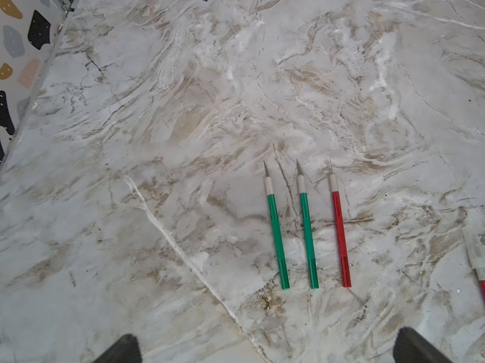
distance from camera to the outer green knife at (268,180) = 11.3 inches
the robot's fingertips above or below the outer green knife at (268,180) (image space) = below
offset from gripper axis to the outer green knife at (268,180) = right 0.2 inches and down 0.9 inches
